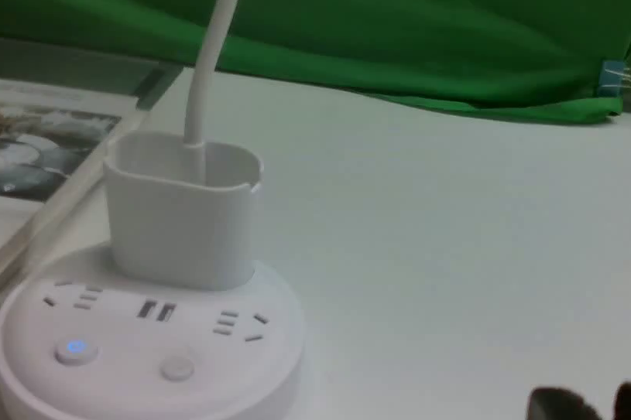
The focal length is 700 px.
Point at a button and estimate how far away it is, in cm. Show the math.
Location: (76, 350)
Endpoints: (55, 352), (97, 352)
Apparent size = 97 − 55 = 42 px
Real size ≈ 1.6 cm
Depth = focal length × real size / apparent size = 700 × 1.6 / 42 = 26.7 cm
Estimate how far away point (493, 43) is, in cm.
62.3
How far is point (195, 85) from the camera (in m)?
0.305
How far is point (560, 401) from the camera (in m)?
0.100
